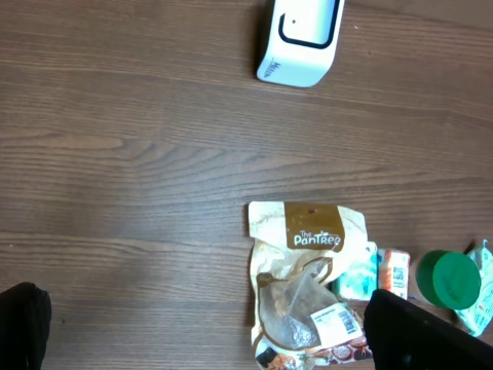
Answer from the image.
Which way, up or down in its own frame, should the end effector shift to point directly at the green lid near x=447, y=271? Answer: It's down in the gripper's frame.
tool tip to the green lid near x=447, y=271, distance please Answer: 405 mm from the fingertips.
